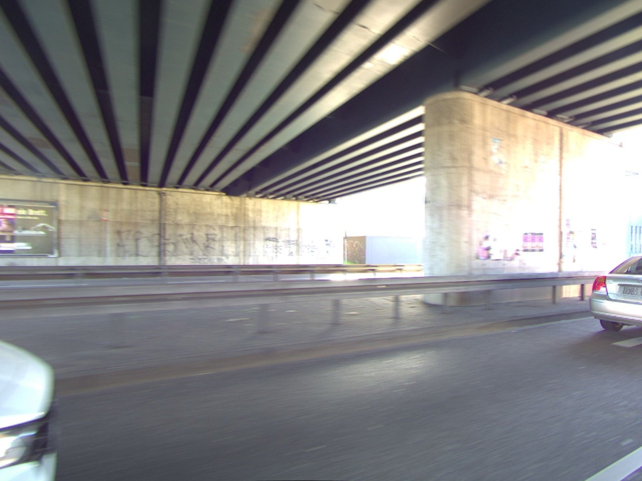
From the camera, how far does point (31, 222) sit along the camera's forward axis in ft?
66.7

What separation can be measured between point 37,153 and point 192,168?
7.39 m

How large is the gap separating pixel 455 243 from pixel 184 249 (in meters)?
19.6

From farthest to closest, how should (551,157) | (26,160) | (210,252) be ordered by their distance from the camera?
(210,252) → (26,160) → (551,157)

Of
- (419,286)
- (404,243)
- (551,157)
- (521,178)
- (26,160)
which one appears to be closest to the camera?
(419,286)

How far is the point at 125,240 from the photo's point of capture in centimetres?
2286

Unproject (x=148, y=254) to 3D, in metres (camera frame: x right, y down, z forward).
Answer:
(-10.52, 0.84, 23.59)

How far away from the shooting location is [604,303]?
6685mm

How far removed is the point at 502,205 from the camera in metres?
9.89

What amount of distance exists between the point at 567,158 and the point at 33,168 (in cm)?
2458

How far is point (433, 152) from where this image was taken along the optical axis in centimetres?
929

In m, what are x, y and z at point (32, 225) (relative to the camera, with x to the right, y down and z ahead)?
(-15.35, -0.77, 20.36)

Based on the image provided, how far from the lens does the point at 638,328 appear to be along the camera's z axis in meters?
7.54

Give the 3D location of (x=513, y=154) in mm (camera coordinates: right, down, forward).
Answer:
(4820, -2082, 10154)

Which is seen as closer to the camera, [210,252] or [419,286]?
[419,286]

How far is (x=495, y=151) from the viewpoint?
32.1 feet

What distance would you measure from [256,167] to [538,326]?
70.5 ft

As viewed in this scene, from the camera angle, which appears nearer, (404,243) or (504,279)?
(504,279)

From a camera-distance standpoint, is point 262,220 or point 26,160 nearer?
point 26,160

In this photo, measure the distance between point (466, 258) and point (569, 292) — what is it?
468 centimetres

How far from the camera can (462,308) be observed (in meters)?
8.23

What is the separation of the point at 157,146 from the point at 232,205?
11220 millimetres

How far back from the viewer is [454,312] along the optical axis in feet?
25.3
